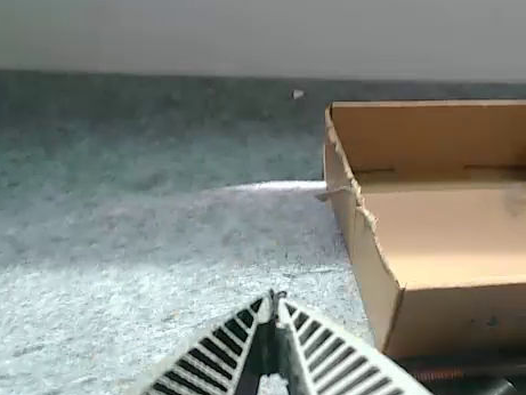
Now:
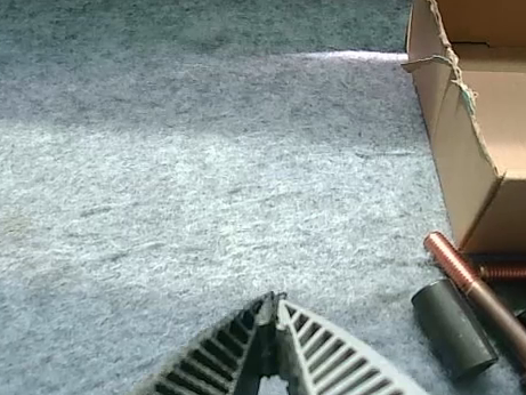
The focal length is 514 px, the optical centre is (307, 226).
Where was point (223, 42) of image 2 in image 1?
[158, 181]
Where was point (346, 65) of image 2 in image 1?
[272, 195]
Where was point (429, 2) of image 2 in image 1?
[334, 144]
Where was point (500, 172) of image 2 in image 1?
[401, 285]
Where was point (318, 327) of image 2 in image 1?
on the gripper
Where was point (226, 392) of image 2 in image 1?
on the gripper
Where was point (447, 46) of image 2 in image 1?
[352, 178]
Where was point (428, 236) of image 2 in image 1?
hidden
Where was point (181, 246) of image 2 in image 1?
[115, 378]
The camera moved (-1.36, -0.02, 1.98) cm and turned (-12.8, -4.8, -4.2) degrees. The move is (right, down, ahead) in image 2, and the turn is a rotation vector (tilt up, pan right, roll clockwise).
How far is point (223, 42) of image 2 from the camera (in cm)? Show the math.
Match in image 1: (158, 181)
Lens distortion: small
Without the rotation = (158, 181) rotated by (12.8, 4.8, 4.2) degrees = (206, 53)
Parallax in x = 206 - 223 = -17 px
Pixels from centre = 206 - 307 = -101 px
Depth = (focal length * move right - pixels from centre * move ahead) / parallax = (514 * (-1.36) - (-101) * 1.98) / (-17) = (-699.04 - (-199.98)) / (-17) = -499.06 / (-17) = 29.4 cm
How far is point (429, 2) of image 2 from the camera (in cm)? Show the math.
Match in image 1: (334, 144)
Lens distortion: small
Without the rotation = (334, 144) rotated by (12.8, 4.8, 4.2) degrees = (392, 23)
Parallax in x = 392 - 429 = -37 px
Pixels from centre = 392 - 307 = 85 px
Depth = (focal length * move right - pixels from centre * move ahead) / parallax = (514 * (-1.36) - 85 * 1.98) / (-37) = (-699.04 - 168.3) / (-37) = -867.34 / (-37) = 23.4 cm
